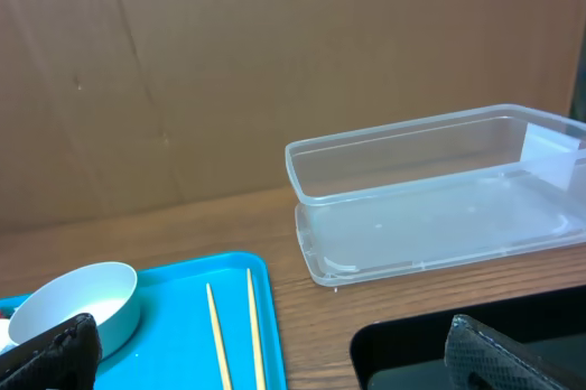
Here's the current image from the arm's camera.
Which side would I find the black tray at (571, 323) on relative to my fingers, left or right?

Relative to the end effector, the black tray at (571, 323) falls on the right.

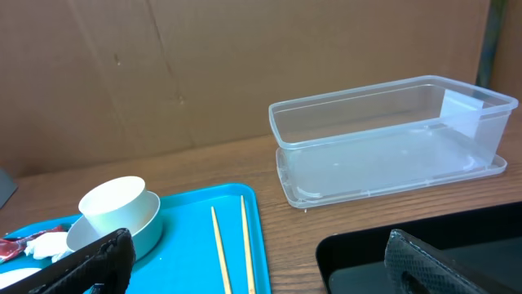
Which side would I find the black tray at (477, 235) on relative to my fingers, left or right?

Relative to the end effector, the black tray at (477, 235) falls on the right.

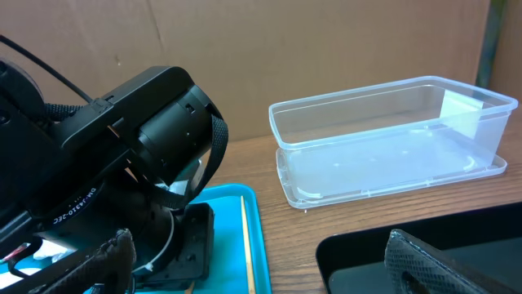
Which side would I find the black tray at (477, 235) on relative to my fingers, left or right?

Relative to the end effector, the black tray at (477, 235) falls on the right.

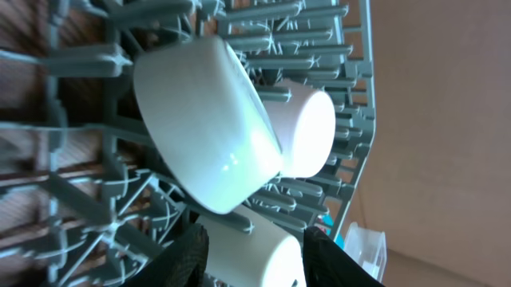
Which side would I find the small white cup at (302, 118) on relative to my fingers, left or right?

Relative to the end effector, the small white cup at (302, 118) falls on the right.

